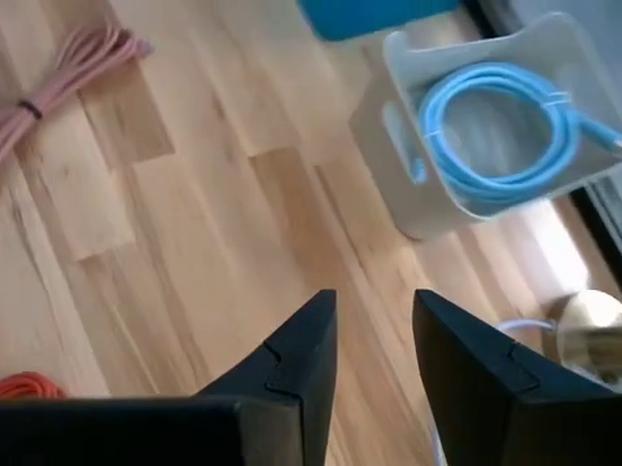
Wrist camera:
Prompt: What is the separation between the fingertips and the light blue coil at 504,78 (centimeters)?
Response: About 31.1 centimeters straight-line.

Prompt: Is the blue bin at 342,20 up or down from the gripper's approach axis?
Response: Go up.

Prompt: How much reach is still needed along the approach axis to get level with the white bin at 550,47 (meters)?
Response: Approximately 0.291 meters.

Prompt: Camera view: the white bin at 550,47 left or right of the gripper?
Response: For the white bin at 550,47, it's right.

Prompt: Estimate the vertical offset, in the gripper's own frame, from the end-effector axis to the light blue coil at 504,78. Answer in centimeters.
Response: Move the gripper 5.5 centimeters up.

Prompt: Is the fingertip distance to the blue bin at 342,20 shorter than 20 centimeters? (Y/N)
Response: N

